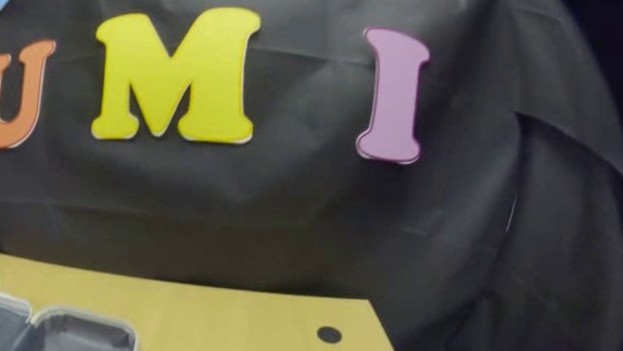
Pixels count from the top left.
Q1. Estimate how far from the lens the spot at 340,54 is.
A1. 70.5 centimetres

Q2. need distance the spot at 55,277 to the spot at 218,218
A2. 44.2 centimetres

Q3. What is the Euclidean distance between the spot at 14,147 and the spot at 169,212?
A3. 45.6 centimetres

